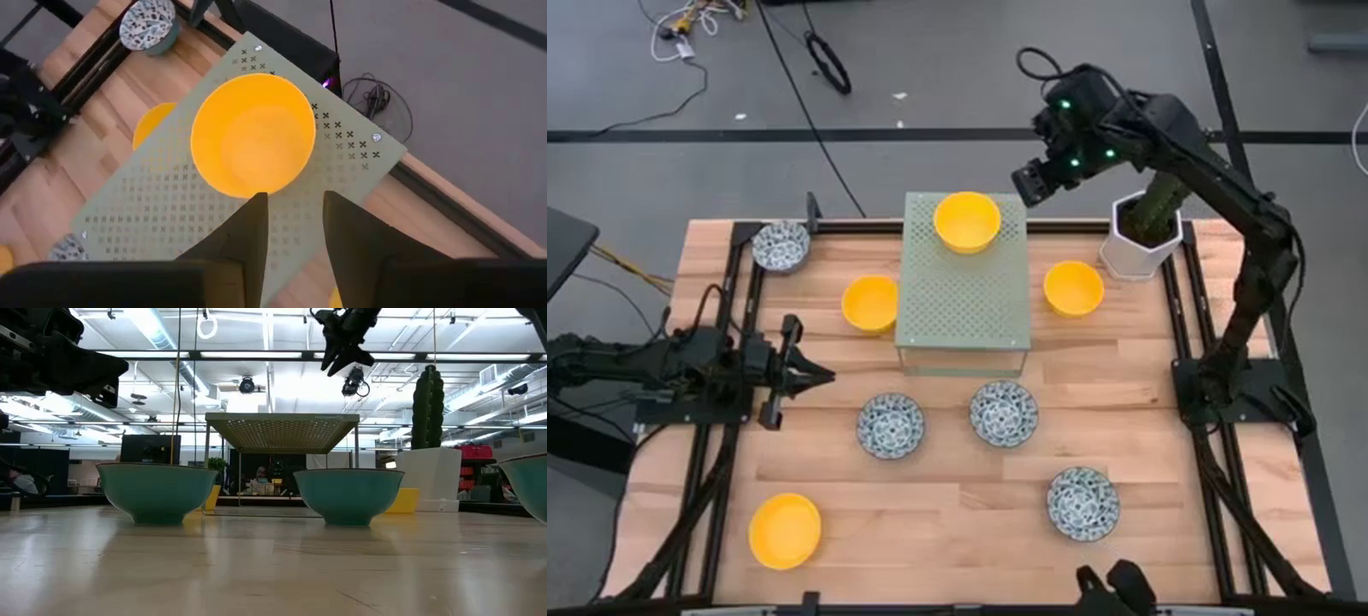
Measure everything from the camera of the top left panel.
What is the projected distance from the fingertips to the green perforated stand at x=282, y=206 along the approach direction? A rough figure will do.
roughly 15 centimeters
